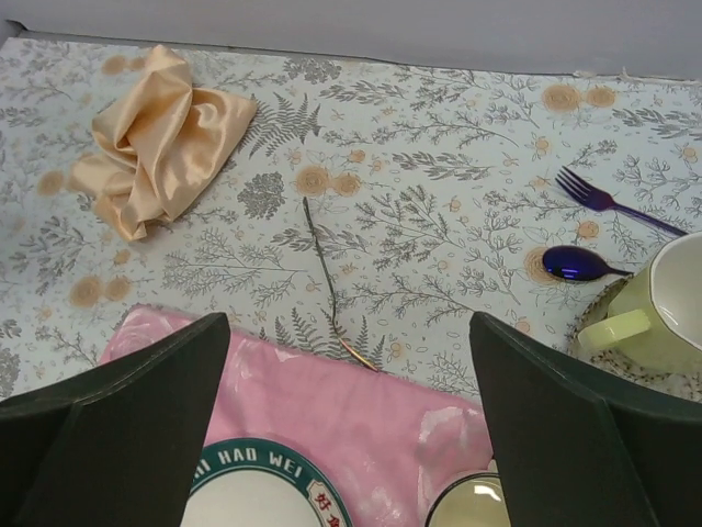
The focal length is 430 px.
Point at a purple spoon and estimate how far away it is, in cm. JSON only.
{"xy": [568, 262], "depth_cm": 40.1}
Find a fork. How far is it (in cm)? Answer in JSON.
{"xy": [593, 198], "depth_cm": 42.3}
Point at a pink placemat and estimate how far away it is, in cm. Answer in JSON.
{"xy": [391, 439], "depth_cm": 36.2}
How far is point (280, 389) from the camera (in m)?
0.391
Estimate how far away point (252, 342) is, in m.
0.406
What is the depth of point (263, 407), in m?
0.391
